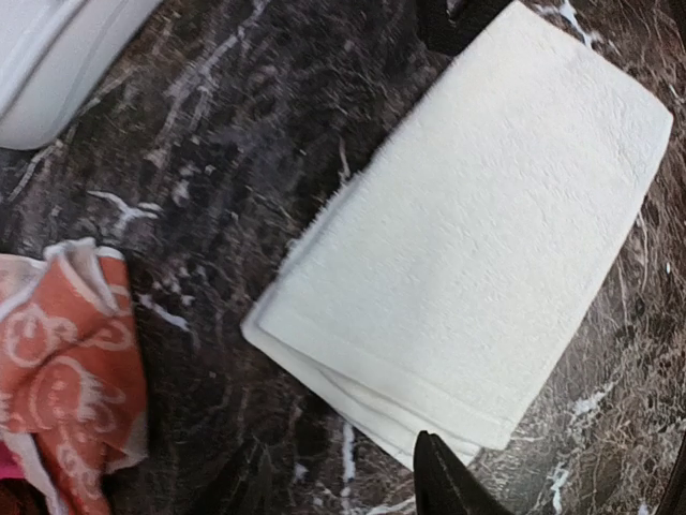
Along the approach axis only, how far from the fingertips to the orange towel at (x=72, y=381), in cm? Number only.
4.8
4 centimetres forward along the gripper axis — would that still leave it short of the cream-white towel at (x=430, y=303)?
yes
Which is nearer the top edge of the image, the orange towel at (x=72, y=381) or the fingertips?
the orange towel at (x=72, y=381)
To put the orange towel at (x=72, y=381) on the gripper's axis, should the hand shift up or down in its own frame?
down
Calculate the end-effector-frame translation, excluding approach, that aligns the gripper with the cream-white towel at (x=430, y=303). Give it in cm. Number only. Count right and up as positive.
[4.0, 0.5]
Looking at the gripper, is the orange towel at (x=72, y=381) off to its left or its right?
left
